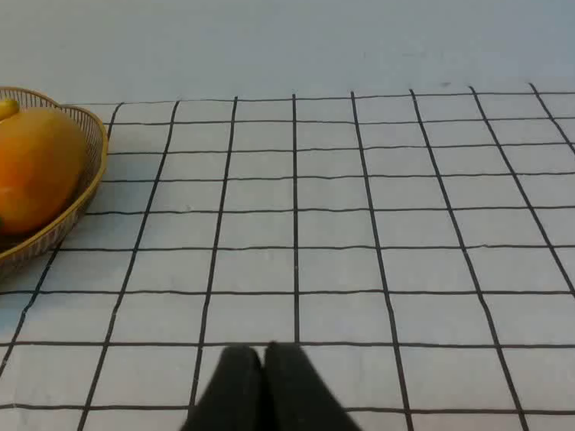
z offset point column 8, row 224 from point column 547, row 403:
7 cm
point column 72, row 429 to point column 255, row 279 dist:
13 cm
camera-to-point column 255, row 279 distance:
39 cm
